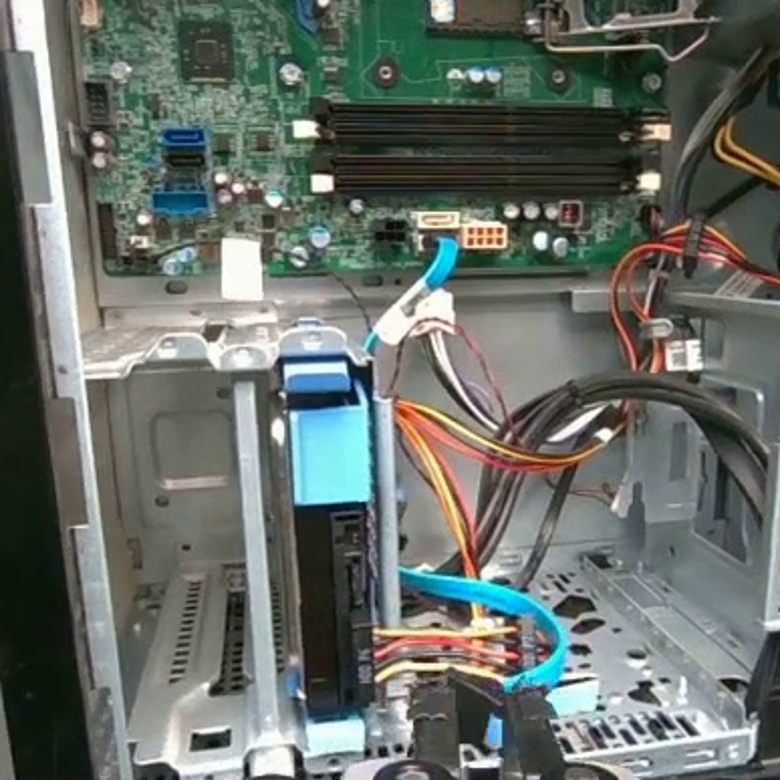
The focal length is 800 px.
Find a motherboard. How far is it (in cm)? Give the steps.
Position in the image: (335, 99)
Endpoints: (81, 106), (664, 106)
Span in the image = 664 − 81 = 583 px
Physical span ≈ 24.5 cm
Depth = focal length × physical span / span in the image = 800 × 24.5 / 583 = 33.6 cm
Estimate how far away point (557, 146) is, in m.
0.35
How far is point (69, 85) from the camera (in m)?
0.30
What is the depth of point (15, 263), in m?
0.18
